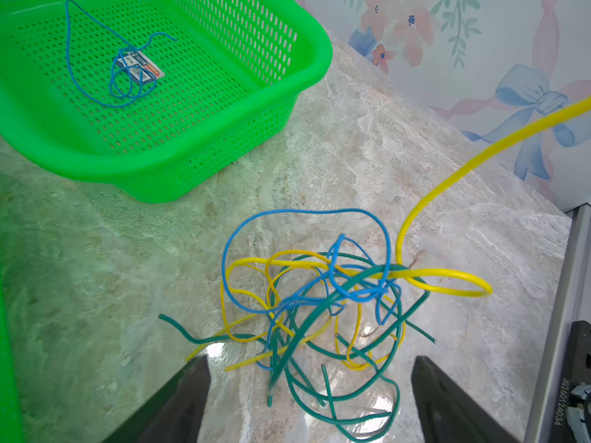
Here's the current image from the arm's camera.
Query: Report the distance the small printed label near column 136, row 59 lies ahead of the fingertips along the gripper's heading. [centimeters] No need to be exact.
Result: 30 cm.
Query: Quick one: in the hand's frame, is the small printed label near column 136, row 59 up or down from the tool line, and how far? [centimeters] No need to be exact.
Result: Up: 12 cm.
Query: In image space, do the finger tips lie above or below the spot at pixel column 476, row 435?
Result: Above.
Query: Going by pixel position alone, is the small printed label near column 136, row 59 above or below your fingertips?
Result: Above.
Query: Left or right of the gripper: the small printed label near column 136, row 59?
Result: Left.
